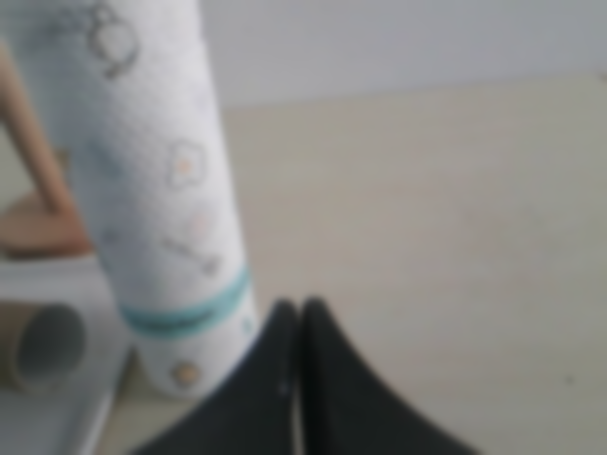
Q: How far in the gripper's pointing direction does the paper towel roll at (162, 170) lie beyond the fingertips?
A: 10.3 cm.
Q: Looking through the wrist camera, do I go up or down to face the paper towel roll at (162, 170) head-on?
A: Up.
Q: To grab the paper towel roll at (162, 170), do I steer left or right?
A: Left.
